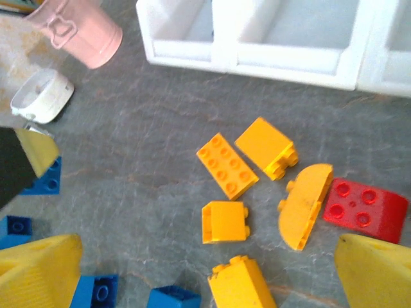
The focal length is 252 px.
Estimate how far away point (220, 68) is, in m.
0.258
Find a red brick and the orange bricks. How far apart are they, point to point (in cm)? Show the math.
Red brick: pixel (363, 206), depth ≈ 16.9 cm
Orange bricks: pixel (227, 165), depth ≈ 23.8 cm
Difference across the image ≈ 8.9 cm
Depth difference = 23.8 - 16.9 = 6.9 cm
Distance = √(difference across the image² + depth difference²) = √(8.9² + 6.9²) = 11.3 cm
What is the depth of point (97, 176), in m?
0.333
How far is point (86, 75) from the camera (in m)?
0.439
